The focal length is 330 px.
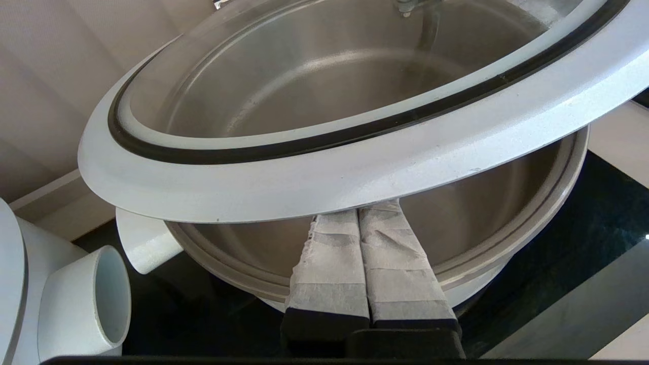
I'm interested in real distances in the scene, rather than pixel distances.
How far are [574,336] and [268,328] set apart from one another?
0.780 feet

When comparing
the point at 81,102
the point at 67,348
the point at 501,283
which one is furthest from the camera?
the point at 81,102

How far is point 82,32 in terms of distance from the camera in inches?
13.29

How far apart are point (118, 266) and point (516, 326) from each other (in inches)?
12.68

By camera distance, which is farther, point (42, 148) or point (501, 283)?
point (42, 148)

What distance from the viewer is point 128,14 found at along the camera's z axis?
348mm

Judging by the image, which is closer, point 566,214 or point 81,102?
point 566,214

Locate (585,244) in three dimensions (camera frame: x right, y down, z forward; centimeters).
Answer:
(22.4, 4.8, 28.2)

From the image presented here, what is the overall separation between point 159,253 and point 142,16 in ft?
0.89

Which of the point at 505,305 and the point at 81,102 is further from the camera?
the point at 81,102

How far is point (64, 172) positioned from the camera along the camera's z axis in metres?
0.42

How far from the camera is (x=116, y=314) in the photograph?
241mm

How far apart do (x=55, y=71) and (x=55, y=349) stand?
28.8 cm

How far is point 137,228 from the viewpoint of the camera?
0.813 ft

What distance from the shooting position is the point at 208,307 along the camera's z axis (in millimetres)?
300

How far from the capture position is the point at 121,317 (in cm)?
24.5

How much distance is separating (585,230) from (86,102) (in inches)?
21.06

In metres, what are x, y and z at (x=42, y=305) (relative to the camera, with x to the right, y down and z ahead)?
(-0.194, 0.080, 0.224)

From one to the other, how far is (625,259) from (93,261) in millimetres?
420

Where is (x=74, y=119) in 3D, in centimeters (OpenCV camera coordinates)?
(-29.8, -8.1, 38.9)

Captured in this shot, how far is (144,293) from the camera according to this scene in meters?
0.32

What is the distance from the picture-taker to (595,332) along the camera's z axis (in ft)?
0.81

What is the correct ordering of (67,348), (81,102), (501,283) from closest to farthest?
(67,348) < (501,283) < (81,102)
